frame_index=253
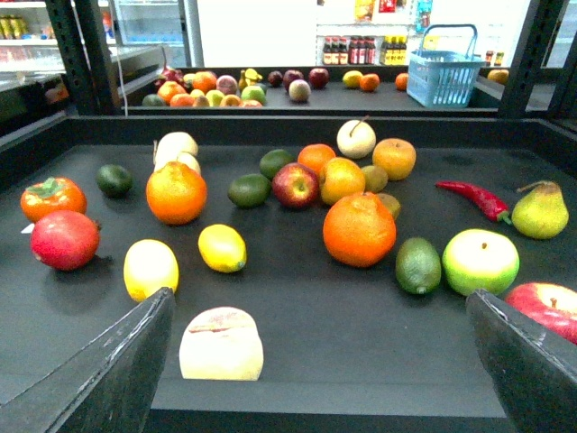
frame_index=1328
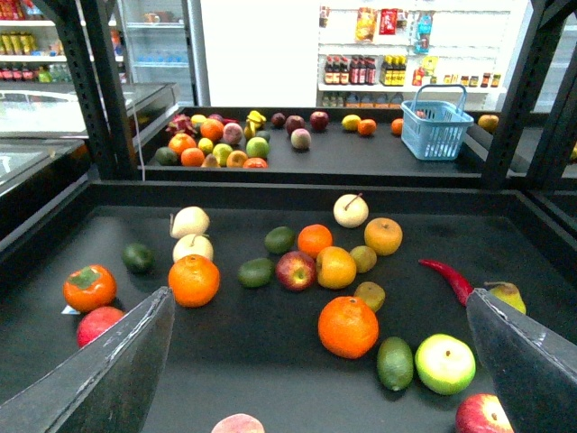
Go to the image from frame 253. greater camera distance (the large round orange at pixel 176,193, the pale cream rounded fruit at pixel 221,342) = the large round orange
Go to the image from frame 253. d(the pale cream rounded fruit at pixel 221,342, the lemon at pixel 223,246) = 178 millimetres
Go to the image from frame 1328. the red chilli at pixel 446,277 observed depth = 746 millimetres
